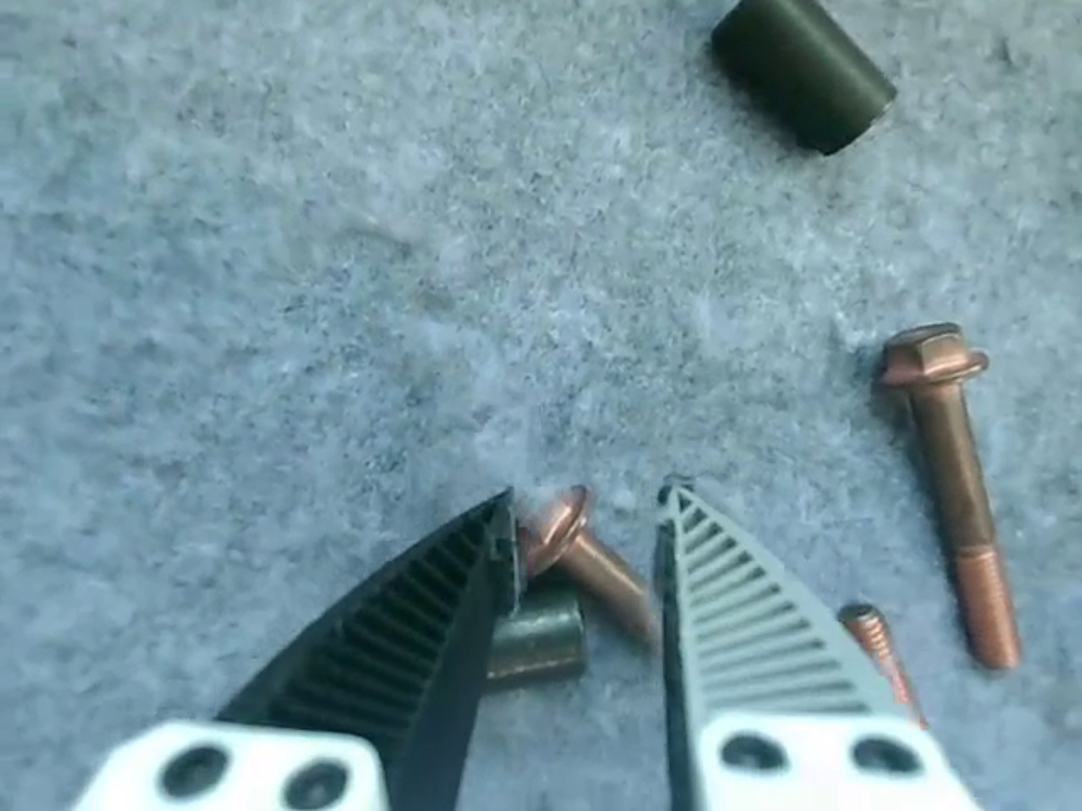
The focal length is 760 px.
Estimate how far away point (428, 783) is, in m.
0.089
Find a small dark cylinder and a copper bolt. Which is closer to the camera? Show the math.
Small dark cylinder: at (538, 642), depth: about 13.2 cm
Copper bolt: at (863, 617), depth: about 15.5 cm
Compare the depths: 13.2 < 15.5
Closer to the camera: small dark cylinder
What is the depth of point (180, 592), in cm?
13.3
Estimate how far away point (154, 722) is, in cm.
13.2
